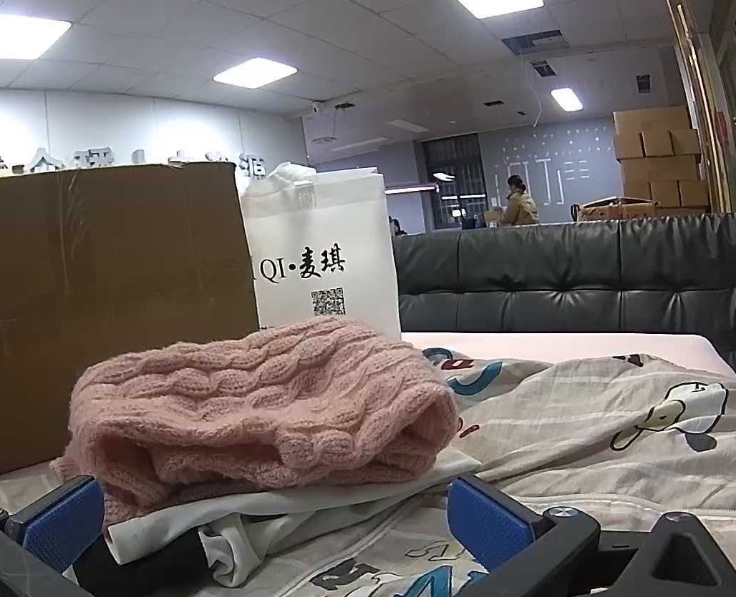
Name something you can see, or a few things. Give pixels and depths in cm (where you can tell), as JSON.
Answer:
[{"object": "white garment", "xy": [291, 510], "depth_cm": 26.1}, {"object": "cartoon-print bed sheet", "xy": [613, 470], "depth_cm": 27.5}, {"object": "white bag", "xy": [320, 263], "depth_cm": 71.8}, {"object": "pink cable-knit sweater", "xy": [263, 399]}, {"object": "black headboard", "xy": [599, 284], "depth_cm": 153.7}, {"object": "black garment", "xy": [148, 567], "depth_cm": 21.4}]

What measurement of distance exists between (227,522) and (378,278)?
52.5cm

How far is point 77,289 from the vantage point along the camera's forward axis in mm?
462

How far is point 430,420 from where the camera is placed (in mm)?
288

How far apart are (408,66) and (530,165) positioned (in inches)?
87.77

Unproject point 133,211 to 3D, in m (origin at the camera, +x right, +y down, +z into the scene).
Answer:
(-0.238, -0.095, 0.509)

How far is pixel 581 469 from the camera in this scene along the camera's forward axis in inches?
11.61

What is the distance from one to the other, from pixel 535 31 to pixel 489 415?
4.703m

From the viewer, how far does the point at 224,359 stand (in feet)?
1.085

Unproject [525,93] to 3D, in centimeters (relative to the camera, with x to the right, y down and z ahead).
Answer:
(188.4, -237.0, 568.7)

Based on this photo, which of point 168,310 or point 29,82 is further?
point 29,82

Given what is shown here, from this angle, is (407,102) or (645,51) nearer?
(645,51)

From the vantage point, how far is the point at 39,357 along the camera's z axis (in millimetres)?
430

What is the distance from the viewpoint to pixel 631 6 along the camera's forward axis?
11.461 ft

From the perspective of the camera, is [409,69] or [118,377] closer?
[118,377]

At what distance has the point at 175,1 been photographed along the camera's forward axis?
115.68 inches

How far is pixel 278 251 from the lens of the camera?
0.700 metres

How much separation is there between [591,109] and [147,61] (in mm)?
4952
